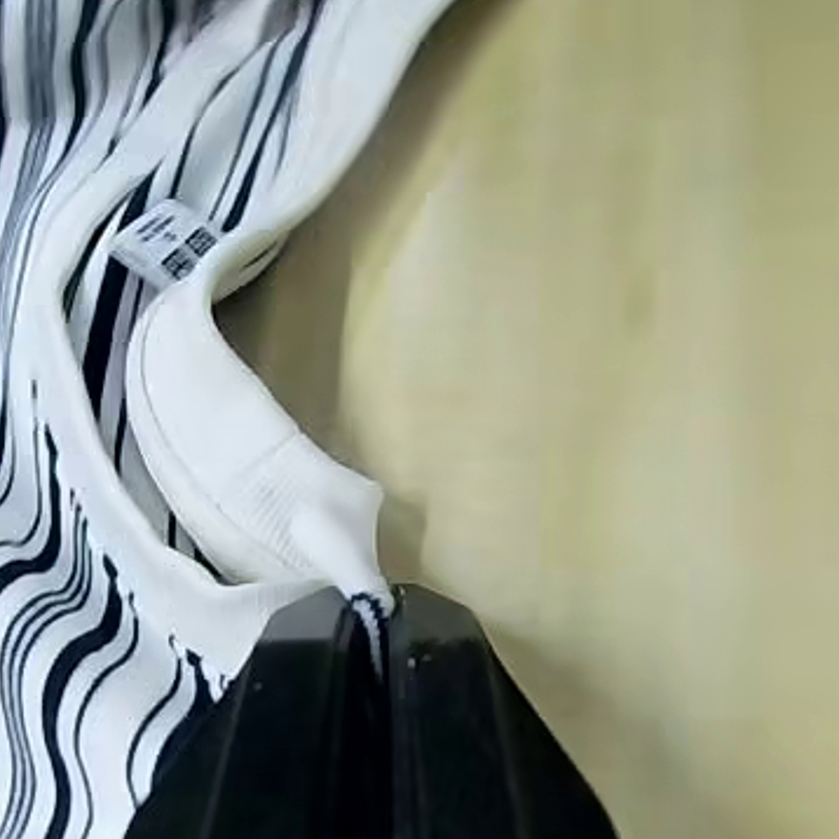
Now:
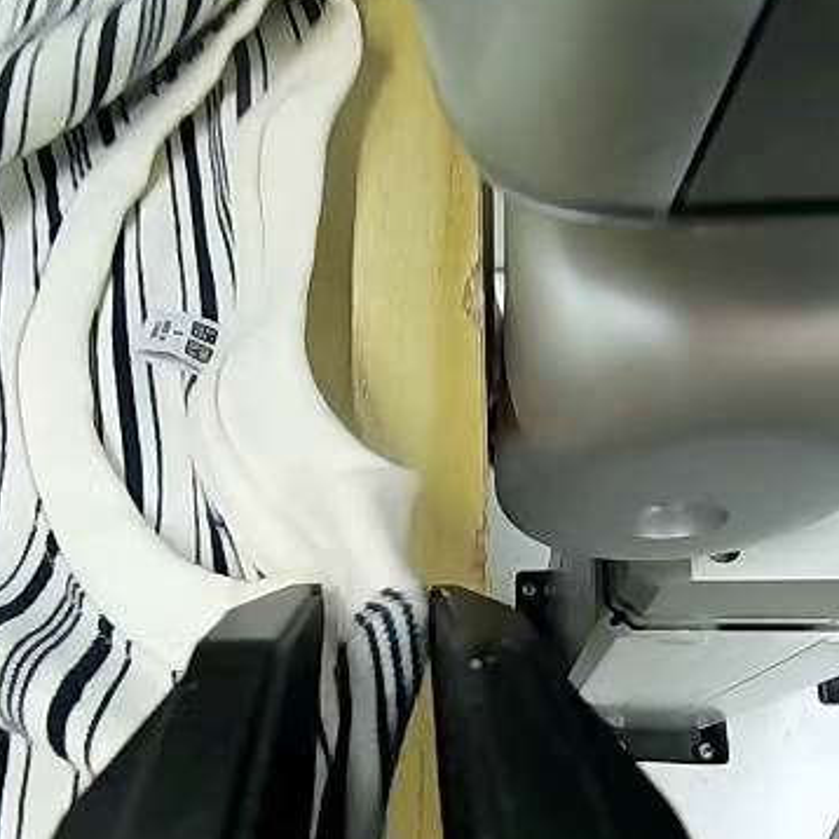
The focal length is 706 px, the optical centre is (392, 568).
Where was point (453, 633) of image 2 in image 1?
on the gripper
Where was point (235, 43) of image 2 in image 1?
out of view
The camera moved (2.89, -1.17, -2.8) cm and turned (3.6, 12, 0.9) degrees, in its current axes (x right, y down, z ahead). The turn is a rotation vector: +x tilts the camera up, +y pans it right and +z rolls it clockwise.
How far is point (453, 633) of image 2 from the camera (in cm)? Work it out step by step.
Match in image 1: it moves with the camera, so can't triangulate
Depth by eye ≈ 7.9 cm
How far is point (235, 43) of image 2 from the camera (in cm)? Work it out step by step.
Match in image 1: out of view, so can't triangulate
Depth by eye ≈ 17.0 cm
